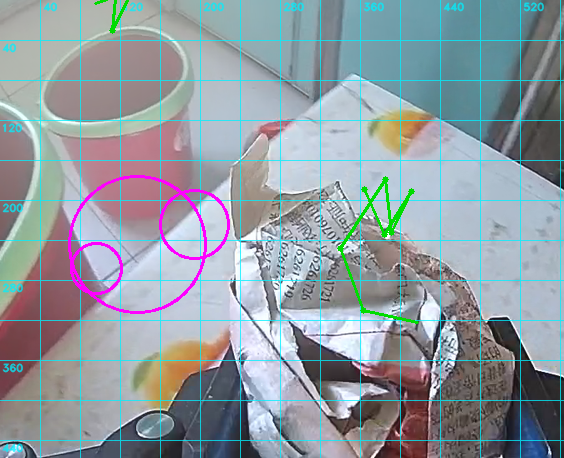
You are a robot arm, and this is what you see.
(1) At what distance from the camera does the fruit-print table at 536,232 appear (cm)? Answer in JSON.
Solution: {"estimate_cm": 33.1}
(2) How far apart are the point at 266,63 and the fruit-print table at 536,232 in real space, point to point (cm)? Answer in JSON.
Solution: {"estimate_cm": 82.8}
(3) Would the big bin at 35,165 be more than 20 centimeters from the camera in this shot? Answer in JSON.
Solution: {"estimate": true}
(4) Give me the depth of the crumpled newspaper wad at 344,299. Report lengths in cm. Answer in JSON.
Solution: {"estimate_cm": 9.0}
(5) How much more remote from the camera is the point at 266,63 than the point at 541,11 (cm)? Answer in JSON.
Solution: {"estimate_cm": 71.7}
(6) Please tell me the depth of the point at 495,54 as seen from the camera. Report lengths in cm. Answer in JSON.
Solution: {"estimate_cm": 63.2}
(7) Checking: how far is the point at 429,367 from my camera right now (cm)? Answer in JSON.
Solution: {"estimate_cm": 8.2}
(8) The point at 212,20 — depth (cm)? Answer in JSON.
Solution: {"estimate_cm": 110.7}
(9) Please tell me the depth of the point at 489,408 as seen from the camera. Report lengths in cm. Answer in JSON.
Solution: {"estimate_cm": 8.4}
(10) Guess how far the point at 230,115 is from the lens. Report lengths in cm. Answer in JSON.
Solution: {"estimate_cm": 102.5}
